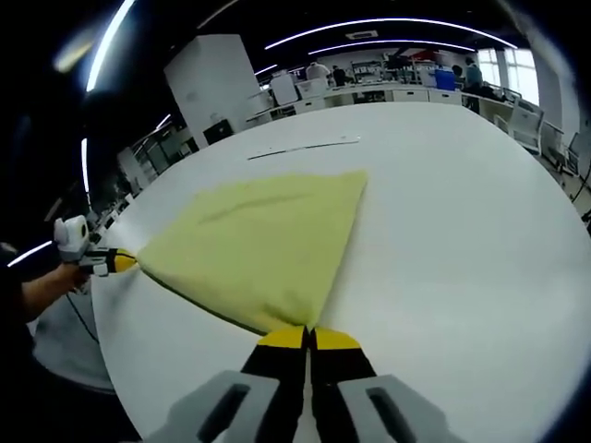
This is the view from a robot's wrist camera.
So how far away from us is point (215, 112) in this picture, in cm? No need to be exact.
210
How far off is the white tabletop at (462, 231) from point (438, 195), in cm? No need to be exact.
6
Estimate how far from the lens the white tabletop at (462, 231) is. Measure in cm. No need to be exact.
14
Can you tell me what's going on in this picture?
Two grippers with yellow-and-black tips, one of them held by a person's hand at the left, are at the edges of a yellow cloth on a white table in a large room with people in the background.
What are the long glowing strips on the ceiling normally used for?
Lighting the room
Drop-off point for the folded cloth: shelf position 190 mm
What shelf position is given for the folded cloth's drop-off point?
190 mm
